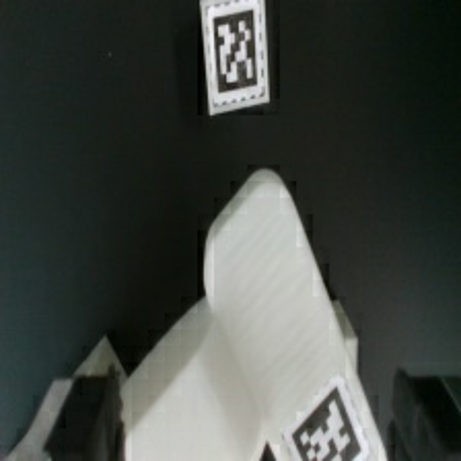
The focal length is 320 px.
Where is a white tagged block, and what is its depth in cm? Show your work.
Location: (233, 31)
Edges: (206, 57), (265, 54)
Size in pixels = sqrt((265 - 206)^2 + (57 - 54)^2) = 59 px
Actual size: about 2.9 cm
Depth = focal length * actual size / size in pixels = 320 * 2.9 / 59 = 15.7 cm
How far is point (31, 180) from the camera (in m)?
0.191
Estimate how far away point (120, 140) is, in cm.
19.0
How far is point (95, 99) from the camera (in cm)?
18.6
